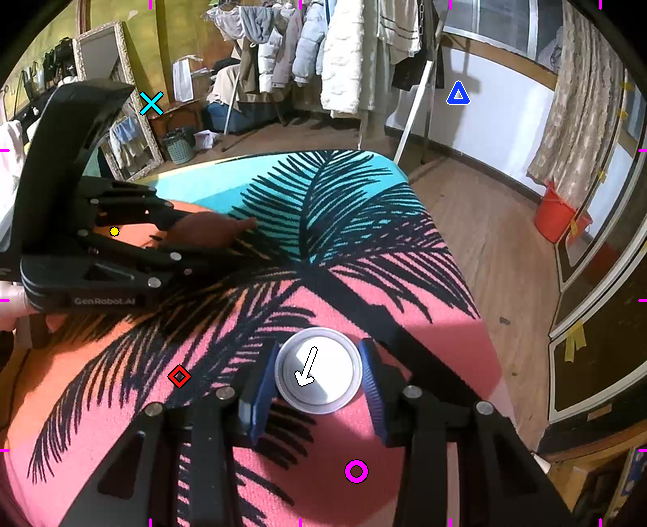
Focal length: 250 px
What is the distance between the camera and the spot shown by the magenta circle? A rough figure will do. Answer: ~9cm
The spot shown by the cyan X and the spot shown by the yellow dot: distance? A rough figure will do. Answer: ~222cm
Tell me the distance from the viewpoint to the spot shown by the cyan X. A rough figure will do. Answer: ~135cm
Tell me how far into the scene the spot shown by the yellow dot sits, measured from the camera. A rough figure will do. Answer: ~21cm
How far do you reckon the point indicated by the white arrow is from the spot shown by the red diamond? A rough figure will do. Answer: ~7cm
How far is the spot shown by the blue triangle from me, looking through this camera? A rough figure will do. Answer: ~113cm
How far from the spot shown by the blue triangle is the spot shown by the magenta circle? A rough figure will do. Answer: ~197cm
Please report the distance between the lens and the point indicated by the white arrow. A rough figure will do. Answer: ~11cm
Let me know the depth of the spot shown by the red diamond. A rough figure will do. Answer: ~12cm
